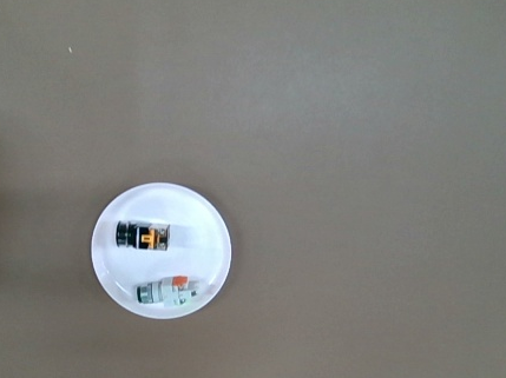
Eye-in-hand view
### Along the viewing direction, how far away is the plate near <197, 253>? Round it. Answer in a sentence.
The distance from the camera to the plate near <197, 253> is 0.61 m.

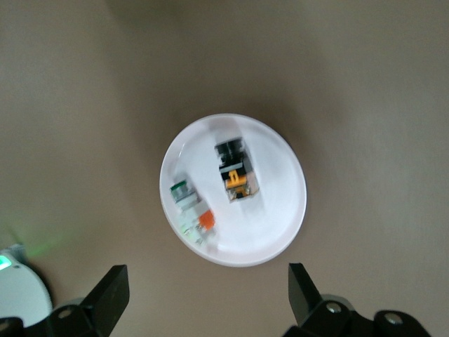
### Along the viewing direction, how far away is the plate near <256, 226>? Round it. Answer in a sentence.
The distance from the camera to the plate near <256, 226> is 0.33 m.

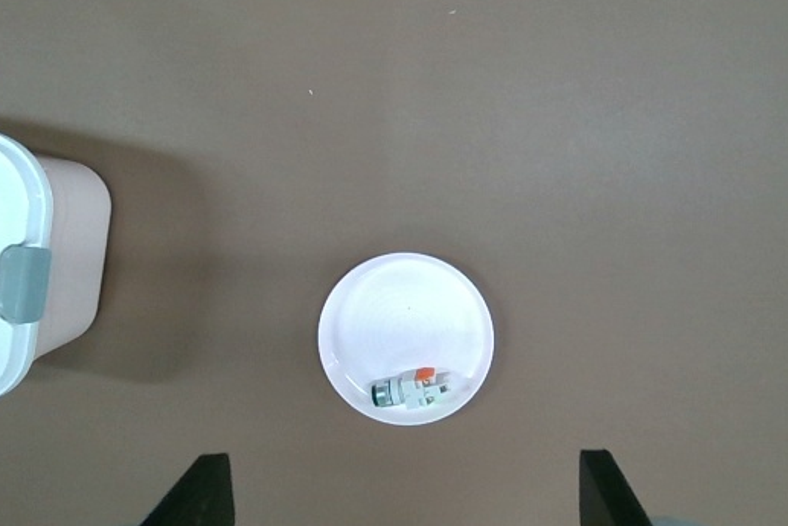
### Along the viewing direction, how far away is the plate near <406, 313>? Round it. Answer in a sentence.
The distance from the camera to the plate near <406, 313> is 0.63 m.

